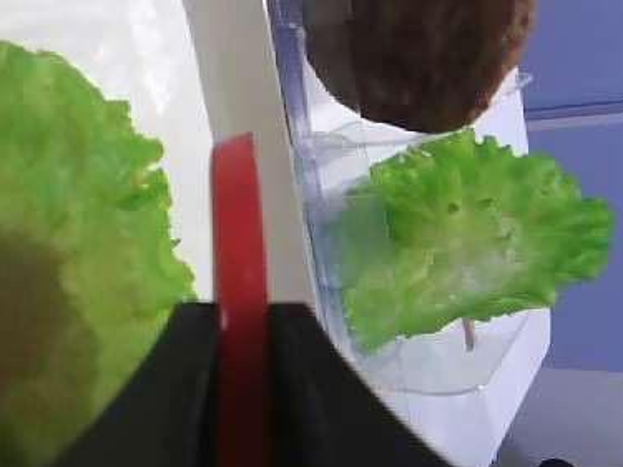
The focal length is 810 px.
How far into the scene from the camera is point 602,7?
3.225ft

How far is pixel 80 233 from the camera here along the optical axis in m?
0.19

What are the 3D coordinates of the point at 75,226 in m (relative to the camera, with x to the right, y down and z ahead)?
(-0.056, -0.001, 0.189)

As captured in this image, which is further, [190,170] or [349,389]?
[190,170]

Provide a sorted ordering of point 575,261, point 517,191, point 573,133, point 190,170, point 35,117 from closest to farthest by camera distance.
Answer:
point 35,117 < point 190,170 < point 517,191 < point 575,261 < point 573,133

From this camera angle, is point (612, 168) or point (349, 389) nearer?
point (349, 389)

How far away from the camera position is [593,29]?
3.287ft

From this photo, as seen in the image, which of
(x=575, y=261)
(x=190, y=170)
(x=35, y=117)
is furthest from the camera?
(x=575, y=261)

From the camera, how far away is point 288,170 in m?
0.27

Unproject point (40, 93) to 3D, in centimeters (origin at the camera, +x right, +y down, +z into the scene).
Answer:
(-6.1, -3.1, 17.7)

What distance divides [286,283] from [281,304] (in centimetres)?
16.7

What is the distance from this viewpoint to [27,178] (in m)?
0.18

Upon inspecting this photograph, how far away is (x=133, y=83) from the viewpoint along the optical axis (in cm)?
23.4

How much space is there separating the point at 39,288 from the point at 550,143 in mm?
1013

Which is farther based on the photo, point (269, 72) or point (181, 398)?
point (269, 72)

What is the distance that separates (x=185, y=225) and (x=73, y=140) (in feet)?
0.24

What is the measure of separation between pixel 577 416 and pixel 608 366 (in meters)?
0.19

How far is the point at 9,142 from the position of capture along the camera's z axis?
0.557ft

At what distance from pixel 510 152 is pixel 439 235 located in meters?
0.05

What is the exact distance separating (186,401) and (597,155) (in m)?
1.08

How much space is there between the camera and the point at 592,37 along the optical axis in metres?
1.01

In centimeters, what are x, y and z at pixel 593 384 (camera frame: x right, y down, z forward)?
(45.4, 24.2, 139.7)

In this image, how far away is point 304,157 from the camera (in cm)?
33.0
